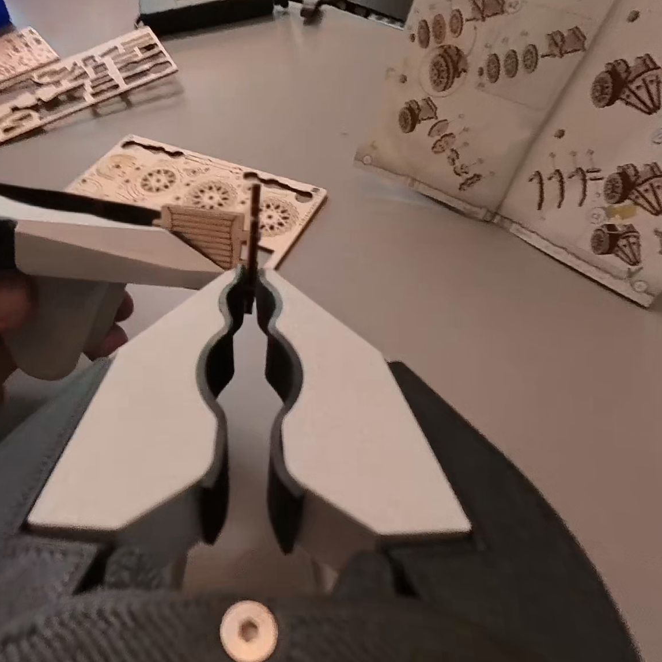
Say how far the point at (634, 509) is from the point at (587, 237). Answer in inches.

Around 5.0 inches, point to point.

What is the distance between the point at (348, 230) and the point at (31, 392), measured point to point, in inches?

Just about 7.6 inches.

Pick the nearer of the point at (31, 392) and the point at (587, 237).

The point at (31, 392) is closest.

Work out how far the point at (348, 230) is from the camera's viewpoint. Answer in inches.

Its depth is about 11.0 inches.

